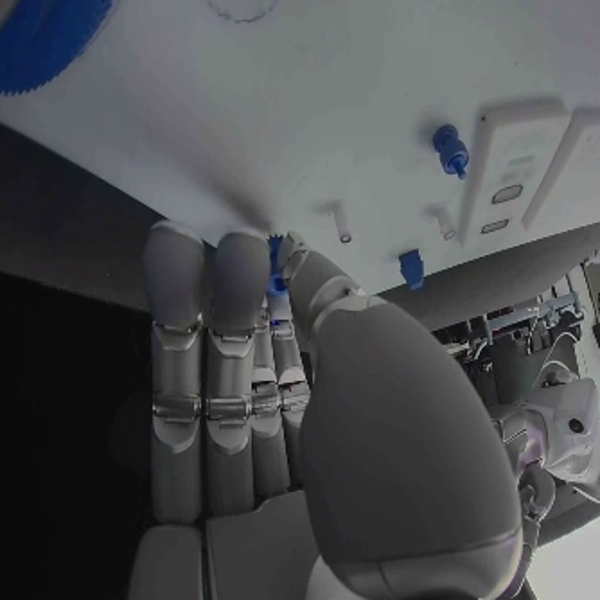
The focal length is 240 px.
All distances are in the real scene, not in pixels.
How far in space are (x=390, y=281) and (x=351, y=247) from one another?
87 millimetres

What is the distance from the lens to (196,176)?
0.335 ft

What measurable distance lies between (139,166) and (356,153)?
9.7cm

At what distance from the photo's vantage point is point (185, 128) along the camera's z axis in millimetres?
82

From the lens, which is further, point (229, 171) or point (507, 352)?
point (507, 352)

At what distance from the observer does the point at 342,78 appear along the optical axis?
2.99 inches

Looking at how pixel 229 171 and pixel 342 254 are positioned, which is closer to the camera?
pixel 229 171

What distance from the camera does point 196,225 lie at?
0.421 ft

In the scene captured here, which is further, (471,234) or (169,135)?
(471,234)

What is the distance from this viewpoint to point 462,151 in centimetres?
8.9

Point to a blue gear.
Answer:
[58, 8]

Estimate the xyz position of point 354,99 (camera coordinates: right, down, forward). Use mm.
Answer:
(19, -64, 84)

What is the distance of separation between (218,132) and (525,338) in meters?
1.681

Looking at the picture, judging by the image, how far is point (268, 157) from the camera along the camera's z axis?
0.103 metres

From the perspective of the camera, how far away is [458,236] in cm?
17.3

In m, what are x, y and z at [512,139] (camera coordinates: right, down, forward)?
(0.102, -0.070, 0.083)

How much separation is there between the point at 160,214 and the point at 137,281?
0.071 metres

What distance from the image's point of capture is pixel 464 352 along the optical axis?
133.5 cm

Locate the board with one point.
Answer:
[356,79]
